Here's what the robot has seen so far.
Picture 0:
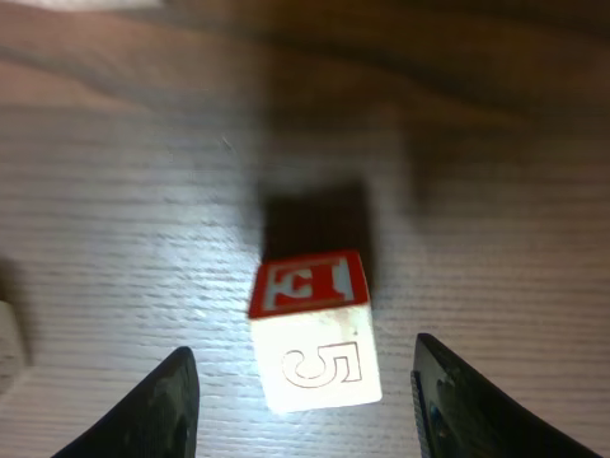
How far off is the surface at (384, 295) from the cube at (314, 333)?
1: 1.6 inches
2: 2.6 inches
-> 1
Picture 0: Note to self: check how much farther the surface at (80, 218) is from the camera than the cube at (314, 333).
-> 0.9 inches
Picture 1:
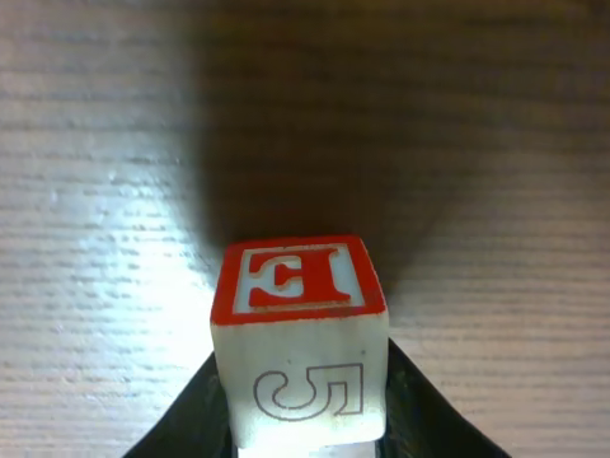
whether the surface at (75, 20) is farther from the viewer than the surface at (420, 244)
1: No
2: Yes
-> 1
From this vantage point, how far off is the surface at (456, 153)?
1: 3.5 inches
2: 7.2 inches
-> 1
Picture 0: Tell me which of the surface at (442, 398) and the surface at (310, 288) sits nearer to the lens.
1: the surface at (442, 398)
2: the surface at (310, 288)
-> 1
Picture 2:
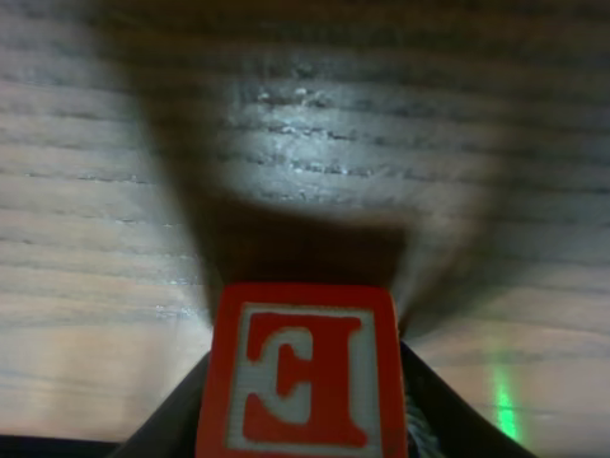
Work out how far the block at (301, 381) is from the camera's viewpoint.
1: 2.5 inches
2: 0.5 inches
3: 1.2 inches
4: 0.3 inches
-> 1
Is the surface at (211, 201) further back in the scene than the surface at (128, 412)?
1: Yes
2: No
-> 2
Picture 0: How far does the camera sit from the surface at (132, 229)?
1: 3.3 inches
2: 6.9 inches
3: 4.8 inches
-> 3
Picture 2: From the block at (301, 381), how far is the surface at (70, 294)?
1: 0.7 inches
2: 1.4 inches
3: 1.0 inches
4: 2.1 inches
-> 4
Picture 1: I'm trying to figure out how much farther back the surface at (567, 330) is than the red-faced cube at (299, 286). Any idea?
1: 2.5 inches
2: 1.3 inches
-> 2
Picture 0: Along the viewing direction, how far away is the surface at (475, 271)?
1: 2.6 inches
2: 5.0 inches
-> 2
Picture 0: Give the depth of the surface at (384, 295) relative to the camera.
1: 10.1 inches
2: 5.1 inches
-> 2
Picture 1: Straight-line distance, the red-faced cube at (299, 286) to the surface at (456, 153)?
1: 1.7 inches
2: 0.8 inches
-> 1
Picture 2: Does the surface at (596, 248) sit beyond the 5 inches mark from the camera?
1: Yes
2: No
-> 2
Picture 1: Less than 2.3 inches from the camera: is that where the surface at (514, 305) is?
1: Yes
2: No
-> 2
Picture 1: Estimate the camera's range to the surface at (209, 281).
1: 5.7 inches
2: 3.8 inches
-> 2
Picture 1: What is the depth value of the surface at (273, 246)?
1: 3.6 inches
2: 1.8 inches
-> 1
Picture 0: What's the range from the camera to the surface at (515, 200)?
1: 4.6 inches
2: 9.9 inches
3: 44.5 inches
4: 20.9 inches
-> 1
